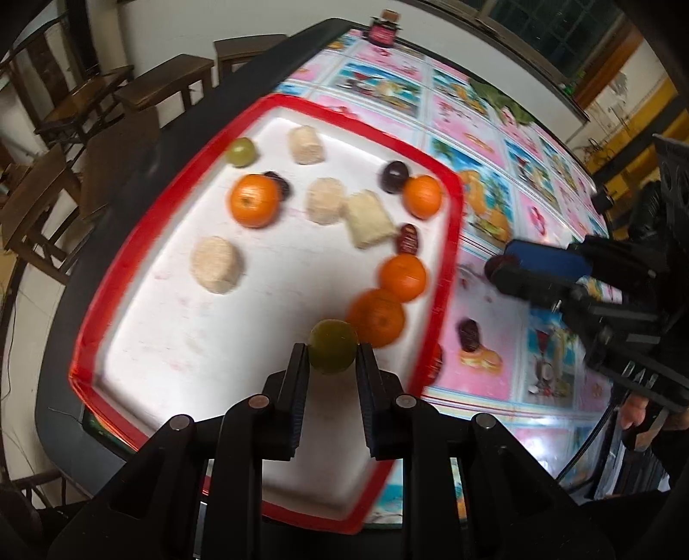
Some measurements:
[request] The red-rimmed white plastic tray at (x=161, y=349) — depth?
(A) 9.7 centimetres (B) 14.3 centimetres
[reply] B
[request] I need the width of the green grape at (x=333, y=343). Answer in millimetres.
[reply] 22 millimetres
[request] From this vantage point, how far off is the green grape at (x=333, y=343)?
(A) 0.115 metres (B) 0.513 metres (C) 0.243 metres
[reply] A
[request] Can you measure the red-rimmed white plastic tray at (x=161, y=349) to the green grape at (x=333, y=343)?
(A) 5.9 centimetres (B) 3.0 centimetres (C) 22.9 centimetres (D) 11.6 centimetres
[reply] D
